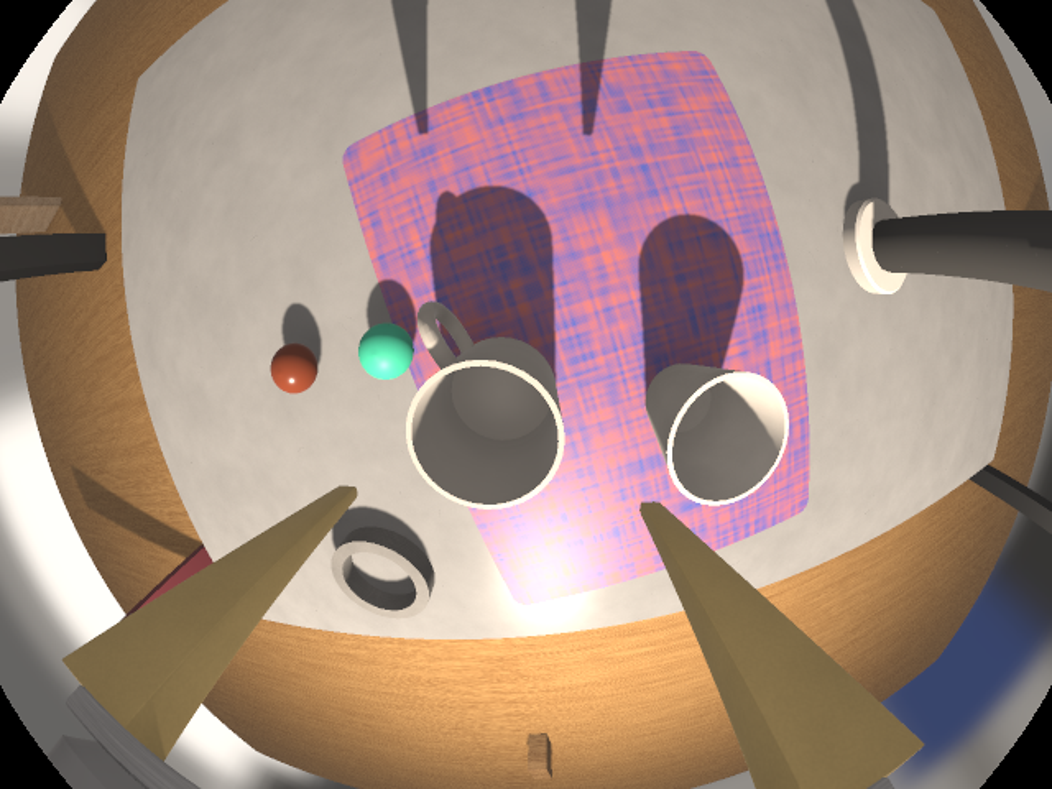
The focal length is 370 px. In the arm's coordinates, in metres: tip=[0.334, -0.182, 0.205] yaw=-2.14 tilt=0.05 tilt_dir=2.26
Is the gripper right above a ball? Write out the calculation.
Ball: pixel (385, 350)
Where the gripper would land: (519, 387)
Error right in the image ≈ -0.086 m
Error up in the image ≈ 0.029 m
Image right, in the arm's axes = (cos(yaw), sin(yaw)) = (cos(-2.14), sin(-2.14)) = (-0.539, -0.842)
Image up, in the arm's axes = (-sin(yaw), cos(yaw)) = (0.842, -0.539)
Move = error right * image right + error up * image up = -0.086 * (-0.539, -0.842) + 0.029 * (0.842, -0.539) = (0.071, 0.057) m
Goal = tip + move = (0.334, -0.182) + (0.071, 0.057) = (0.405, -0.125) m
Length of the move = sqrt(0.071^2 + 0.057^2) = 0.091 m
Lined up (within 0.02 m)? 0.091 >= 0.02, so no
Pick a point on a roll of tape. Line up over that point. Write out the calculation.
Roll of tape: pixel (395, 551)
Where the gripper would land: (519, 387)
Error right in the image ≈ -0.103 m
Error up in the image ≈ -0.145 m
Image right, in the arm's axes = (cos(yaw), sin(yaw)) = (cos(-2.14), sin(-2.14)) = (-0.539, -0.842)
Image up, in the arm's axes = (-sin(yaw), cos(yaw)) = (0.842, -0.539)
Move = error right * image right + error up * image up = -0.103 * (-0.539, -0.842) + (-0.145) * (0.842, -0.539) = (-0.067, 0.165) m
Goal = tip + move = (0.334, -0.182) + (-0.067, 0.165) = (0.267, -0.017) m
Length of the move = sqrt((-0.067)^2 + 0.165^2) = 0.178 m
Lined up before moving (within 0.02 m)? 0.178 >= 0.02, so no
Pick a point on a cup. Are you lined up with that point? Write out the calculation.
Cup: pixel (717, 429)
Where the gripper would land: (519, 387)
Error right in the image ≈ 0.147 m
Error up in the image ≈ -0.021 m
Image right, in the arm's axes = (cos(yaw), sin(yaw)) = (cos(-2.14), sin(-2.14)) = (-0.539, -0.842)
Image up, in the arm's axes = (-sin(yaw), cos(yaw)) = (0.842, -0.539)
Move = error right * image right + error up * image up = 0.147 * (-0.539, -0.842) + (-0.021) * (0.842, -0.539) = (-0.097, -0.112) m
Goal = tip + move = (0.334, -0.182) + (-0.097, -0.112) = (0.237, -0.294) m
Length of the move = sqrt((-0.097)^2 + (-0.112)^2) = 0.148 m
Lined up (within 0.02 m)? 0.148 >= 0.02, so no
